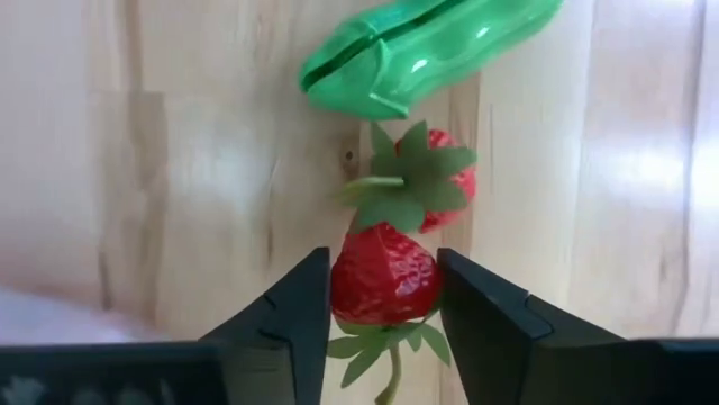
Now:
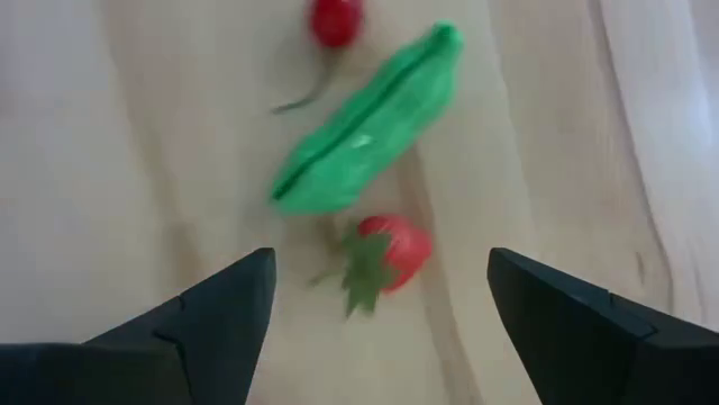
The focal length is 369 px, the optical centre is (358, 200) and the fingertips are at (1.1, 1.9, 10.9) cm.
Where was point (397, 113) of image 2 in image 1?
[494, 9]
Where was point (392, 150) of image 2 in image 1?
[467, 62]
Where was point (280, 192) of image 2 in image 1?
[317, 74]
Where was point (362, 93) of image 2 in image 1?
out of view
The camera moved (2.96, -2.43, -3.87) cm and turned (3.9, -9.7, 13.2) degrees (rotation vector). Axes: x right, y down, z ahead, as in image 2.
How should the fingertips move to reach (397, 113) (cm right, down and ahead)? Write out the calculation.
Same point in image 1: (494, 9)
Lens distortion: small
Corrected for the turn = (494, 9) rotated by (-3.9, 9.7, -13.2) degrees = (515, -6)
Disparity in y = -6 - 113 = -119 px
Pixels from centre = -6 - 200 = -206 px
Depth = (focal length * move down - pixels from centre * move ahead) / disparity = (369 * (-2.43) - (-206) * (-3.87)) / (-119) = (-896.67 - 797.22) / (-119) = -1693.89 / (-119) = 14.2 cm
Right of the camera = (x - centre x) * depth / focal length = (397 - 358) * 14.2 / 369 = 1.5 cm
Down from the camera = (y - centre y) * depth / focal length = (113 - 200) * 14.2 / 369 = -3.3 cm
Offset = (right, down, depth) - fingertips = (1.5, -3.3, 14.2) - (1.1, 1.9, 10.9) = (0.4, -5.2, 3.3) cm
If I closed now, would that point be between the fingertips? no
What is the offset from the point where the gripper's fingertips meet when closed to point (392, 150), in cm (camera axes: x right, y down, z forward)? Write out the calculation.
Same point in image 1: (467, 62)
Lens distortion: small
Corrected for the turn = (467, 62) rotated by (-3.9, 9.7, -13.2) degrees = (501, 54)
Disparity in x = 501 - 392 = 109 px
Pixels from centre = 501 - 358 = 143 px
Depth = (focal length * move right - pixels from centre * move ahead) / disparity = (369 * 2.96 - 143 * (-3.87)) / 109 = (1092.24 - (-553.41)) / 109 = 1645.65 / 109 = 15.1 cm
Right of the camera = (x - centre x) * depth / focal length = (392 - 358) * 15.1 / 369 = 1.4 cm
Down from the camera = (y - centre y) * depth / focal length = (150 - 200) * 15.1 / 369 = -2.0 cm
Offset = (right, down, depth) - fingertips = (1.4, -2.0, 15.1) - (1.1, 1.9, 10.9) = (0.3, -3.9, 4.2) cm
If I closed now, would that point be between the fingertips? no
